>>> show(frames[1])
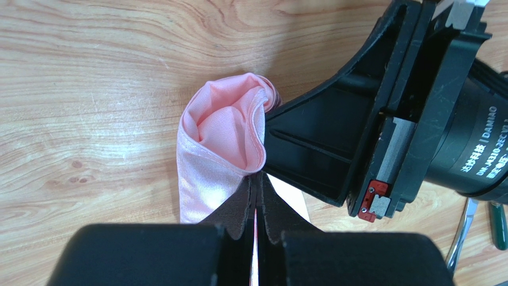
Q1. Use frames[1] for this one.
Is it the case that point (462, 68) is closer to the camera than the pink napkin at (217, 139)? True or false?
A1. True.

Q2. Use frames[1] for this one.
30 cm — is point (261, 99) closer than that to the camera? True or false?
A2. True.

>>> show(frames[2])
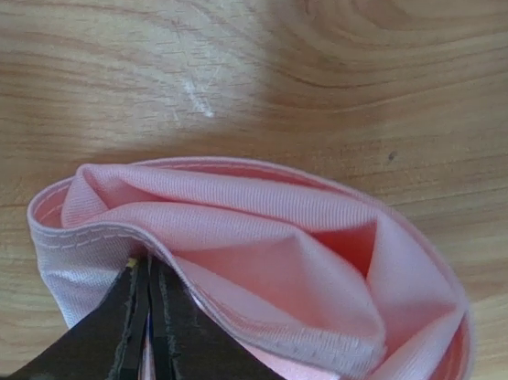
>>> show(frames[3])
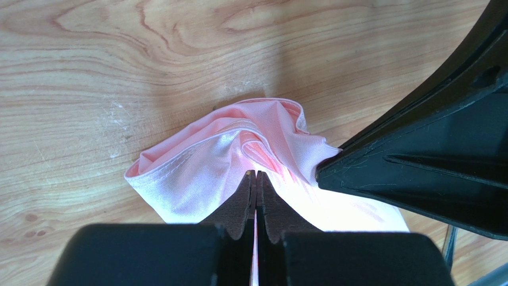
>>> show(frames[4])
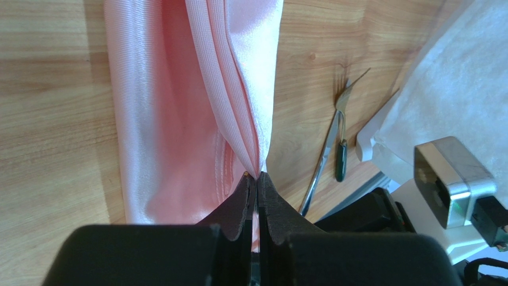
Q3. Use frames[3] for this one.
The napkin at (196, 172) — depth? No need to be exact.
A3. ~15 cm.

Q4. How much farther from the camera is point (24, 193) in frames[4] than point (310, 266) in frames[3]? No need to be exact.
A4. 8 cm.

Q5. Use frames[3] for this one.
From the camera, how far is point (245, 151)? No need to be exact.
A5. ~16 cm.

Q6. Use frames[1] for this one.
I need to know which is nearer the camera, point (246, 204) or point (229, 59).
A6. Point (246, 204).

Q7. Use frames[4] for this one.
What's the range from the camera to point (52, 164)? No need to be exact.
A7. ~11 cm.

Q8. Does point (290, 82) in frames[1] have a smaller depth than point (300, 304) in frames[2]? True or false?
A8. False.

